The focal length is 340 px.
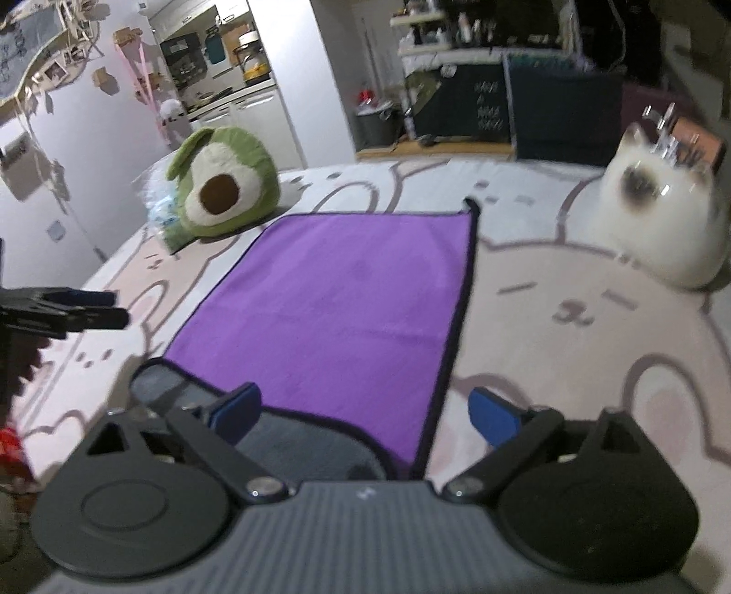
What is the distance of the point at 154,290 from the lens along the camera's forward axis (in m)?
0.453

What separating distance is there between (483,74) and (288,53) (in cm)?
120.2

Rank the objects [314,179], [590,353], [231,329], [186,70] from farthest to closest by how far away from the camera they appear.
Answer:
[186,70], [314,179], [231,329], [590,353]

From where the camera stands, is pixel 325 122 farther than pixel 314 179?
Yes

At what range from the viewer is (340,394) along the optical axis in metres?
0.248

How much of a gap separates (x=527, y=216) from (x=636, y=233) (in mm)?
137

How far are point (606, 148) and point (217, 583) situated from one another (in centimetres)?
125.1

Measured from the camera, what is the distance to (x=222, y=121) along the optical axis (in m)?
2.245

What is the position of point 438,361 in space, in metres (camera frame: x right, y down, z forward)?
(0.055, 0.038, 0.249)

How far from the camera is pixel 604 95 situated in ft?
2.234

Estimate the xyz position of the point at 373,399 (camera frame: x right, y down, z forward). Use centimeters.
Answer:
(0.6, 6.4, 23.9)

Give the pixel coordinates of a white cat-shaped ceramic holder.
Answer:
(663, 215)

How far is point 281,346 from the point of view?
297 mm

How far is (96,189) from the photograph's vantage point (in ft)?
2.578

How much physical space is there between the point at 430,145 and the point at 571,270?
76.25 inches

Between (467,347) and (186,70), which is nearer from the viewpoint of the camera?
(467,347)

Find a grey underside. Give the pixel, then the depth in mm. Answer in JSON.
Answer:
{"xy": [293, 439], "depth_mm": 210}

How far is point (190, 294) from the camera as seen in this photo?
0.413 metres

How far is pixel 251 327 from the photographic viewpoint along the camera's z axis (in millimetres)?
324
